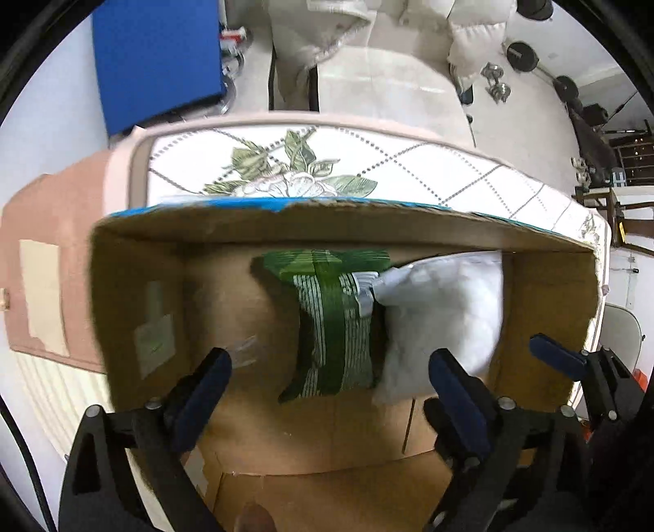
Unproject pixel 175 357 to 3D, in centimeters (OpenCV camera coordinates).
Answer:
(-10.7, 5.6, 14.7)

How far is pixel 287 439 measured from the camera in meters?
0.201

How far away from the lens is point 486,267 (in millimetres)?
168

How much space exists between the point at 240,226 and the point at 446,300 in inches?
5.08

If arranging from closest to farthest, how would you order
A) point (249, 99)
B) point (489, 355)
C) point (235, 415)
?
1. point (489, 355)
2. point (235, 415)
3. point (249, 99)

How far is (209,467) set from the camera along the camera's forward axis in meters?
0.163

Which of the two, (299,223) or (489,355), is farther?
(489,355)

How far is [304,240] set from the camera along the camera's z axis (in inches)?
6.47

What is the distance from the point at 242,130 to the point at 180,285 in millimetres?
131

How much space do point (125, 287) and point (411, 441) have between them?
294 mm

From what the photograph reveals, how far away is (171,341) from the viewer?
0.470 feet

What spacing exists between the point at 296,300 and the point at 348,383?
72 millimetres

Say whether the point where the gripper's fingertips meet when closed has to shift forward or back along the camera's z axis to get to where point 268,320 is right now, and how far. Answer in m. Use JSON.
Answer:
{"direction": "forward", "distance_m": 0.054}

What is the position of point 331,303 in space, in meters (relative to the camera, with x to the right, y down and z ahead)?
(0.002, 0.014, 0.139)

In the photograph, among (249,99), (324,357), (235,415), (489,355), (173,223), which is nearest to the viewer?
(173,223)

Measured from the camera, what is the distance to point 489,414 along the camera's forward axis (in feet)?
0.198

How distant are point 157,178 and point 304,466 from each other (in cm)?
30.7

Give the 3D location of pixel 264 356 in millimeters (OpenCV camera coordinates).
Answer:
(-51, 62, 187)

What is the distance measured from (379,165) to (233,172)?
117 mm

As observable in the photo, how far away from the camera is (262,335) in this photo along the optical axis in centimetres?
18.5

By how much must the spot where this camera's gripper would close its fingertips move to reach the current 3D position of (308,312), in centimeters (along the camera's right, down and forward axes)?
(-1.1, -1.5, 0.9)

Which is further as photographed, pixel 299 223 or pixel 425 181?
pixel 425 181

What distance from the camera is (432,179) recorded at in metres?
0.198

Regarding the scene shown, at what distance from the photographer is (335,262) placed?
0.156 metres

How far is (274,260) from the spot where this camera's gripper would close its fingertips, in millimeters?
60

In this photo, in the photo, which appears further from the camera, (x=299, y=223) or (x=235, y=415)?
(x=235, y=415)

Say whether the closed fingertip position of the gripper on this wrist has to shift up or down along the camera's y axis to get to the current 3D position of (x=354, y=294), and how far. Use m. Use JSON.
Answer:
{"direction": "up", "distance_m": 0.025}
